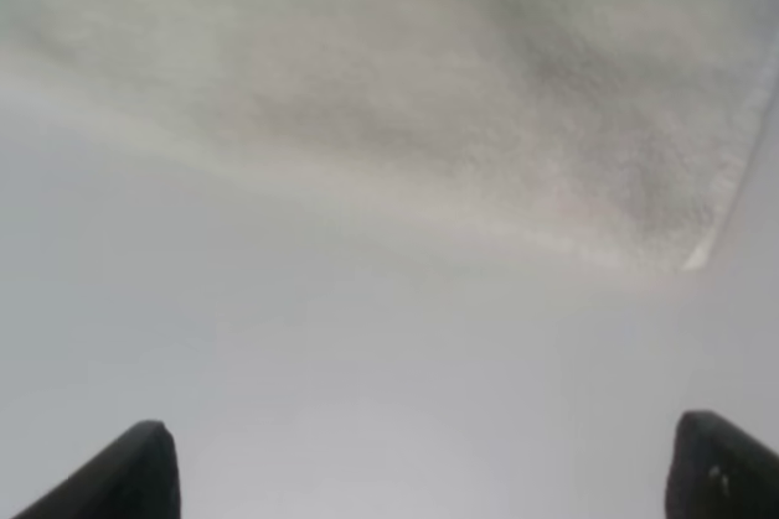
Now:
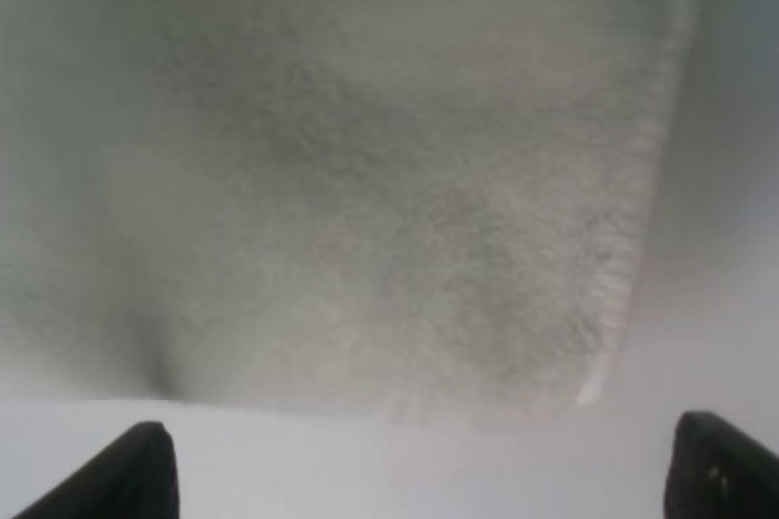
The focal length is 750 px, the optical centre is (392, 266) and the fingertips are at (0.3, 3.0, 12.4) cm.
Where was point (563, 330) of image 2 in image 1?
[689, 207]
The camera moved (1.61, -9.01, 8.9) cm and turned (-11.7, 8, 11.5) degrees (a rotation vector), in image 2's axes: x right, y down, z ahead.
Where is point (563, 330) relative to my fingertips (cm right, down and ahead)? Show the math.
In image 1: (689, 207)
Lens distortion: small
With the camera's turn undone = (689, 207) rotated by (11.7, -8, -11.5) degrees = (551, 6)
Parallax in y = 6 - 330 = -324 px
Pixels from centre = 6 - 266 = -260 px
Depth = (focal length × move down - pixels from centre × move ahead) / parallax = (750 × (-9.01) - (-260) × 8.9) / (-324) = (-6757.5 - (-2314)) / (-324) = -4443.5 / (-324) = 13.7 cm
Right of the camera = (x - centre x) × depth / focal length = (563 - 392) × 13.7 / 750 = 3.1 cm
Down from the camera = (y - centre y) × depth / focal length = (330 - 266) × 13.7 / 750 = 1.2 cm
Offset = (right, down, depth) - fingertips = (3.1, 1.2, 13.7) - (0.3, 3.0, 12.4) = (2.8, -1.8, 1.3) cm
Would the fingertips close on that exact spot? no
